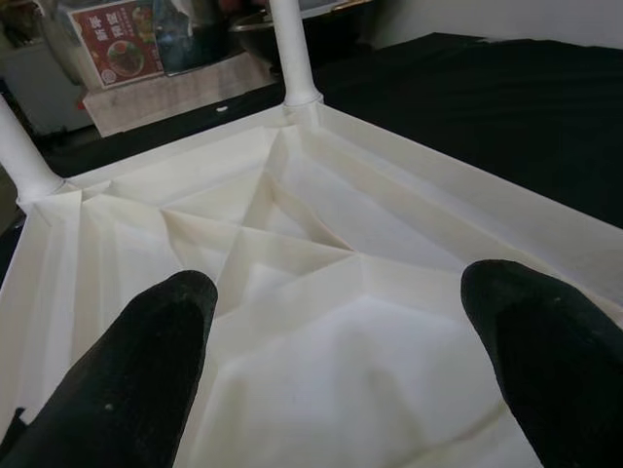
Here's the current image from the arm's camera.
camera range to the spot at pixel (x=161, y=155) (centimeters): 46.3
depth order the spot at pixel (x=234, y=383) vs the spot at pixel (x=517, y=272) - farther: spot at pixel (x=234, y=383)
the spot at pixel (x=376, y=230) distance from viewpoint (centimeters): 30.3
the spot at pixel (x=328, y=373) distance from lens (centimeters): 20.9
